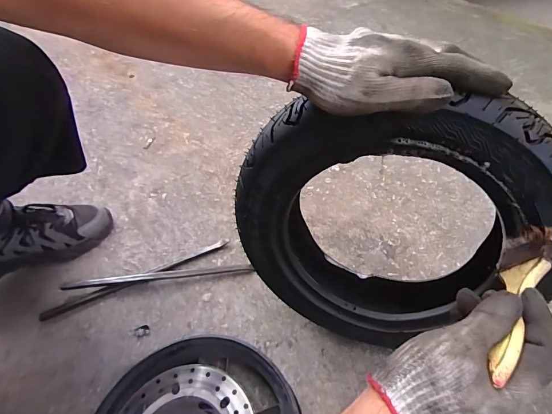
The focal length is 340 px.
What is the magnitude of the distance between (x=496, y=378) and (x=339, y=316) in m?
0.27

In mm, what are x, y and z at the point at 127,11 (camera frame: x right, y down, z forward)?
(-108, -144, 260)

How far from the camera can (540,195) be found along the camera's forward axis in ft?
0.92

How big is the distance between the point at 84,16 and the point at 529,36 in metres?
1.36

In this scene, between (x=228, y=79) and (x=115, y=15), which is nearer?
(x=115, y=15)

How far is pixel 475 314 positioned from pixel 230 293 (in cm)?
44.4

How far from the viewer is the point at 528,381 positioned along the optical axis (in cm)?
21.4

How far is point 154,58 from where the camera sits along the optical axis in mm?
301

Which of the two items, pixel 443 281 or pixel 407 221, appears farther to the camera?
pixel 407 221

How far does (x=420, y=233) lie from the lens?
2.057ft

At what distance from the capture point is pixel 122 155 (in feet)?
2.94

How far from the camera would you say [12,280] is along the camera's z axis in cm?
70.3

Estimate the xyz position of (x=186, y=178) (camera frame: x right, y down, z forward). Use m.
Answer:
(-0.204, -0.065, 0.805)

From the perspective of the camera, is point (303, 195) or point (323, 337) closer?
point (323, 337)

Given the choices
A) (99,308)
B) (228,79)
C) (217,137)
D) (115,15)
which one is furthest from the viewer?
(228,79)

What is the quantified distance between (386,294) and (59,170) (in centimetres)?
53.1

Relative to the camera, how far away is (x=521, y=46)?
103.8 centimetres

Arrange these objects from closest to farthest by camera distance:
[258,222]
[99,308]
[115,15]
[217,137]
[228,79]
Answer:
1. [115,15]
2. [258,222]
3. [99,308]
4. [217,137]
5. [228,79]

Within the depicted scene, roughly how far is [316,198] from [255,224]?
31.1 cm

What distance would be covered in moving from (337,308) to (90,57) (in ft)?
4.25

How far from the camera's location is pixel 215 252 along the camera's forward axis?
2.180 feet

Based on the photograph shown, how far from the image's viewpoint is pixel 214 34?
0.26 m

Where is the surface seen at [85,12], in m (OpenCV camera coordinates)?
(-0.137, -0.141, 0.261)
